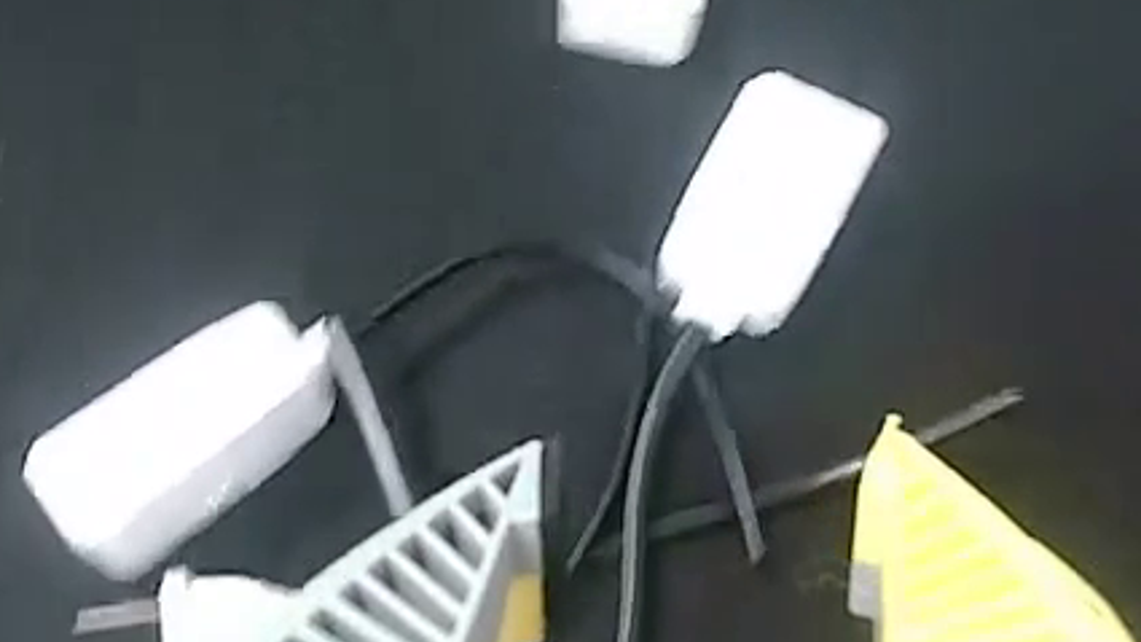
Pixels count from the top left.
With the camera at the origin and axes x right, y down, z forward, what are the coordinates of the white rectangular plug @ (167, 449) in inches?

[-3.1, 1.1, 8.4]

